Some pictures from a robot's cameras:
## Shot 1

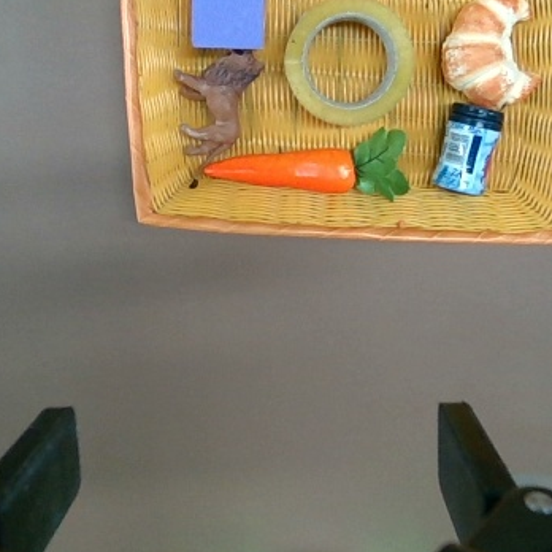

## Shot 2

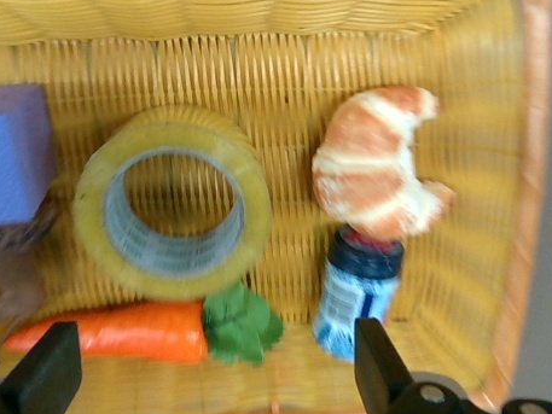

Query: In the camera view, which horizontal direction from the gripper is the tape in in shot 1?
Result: Right.
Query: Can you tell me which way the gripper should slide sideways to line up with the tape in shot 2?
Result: Left.
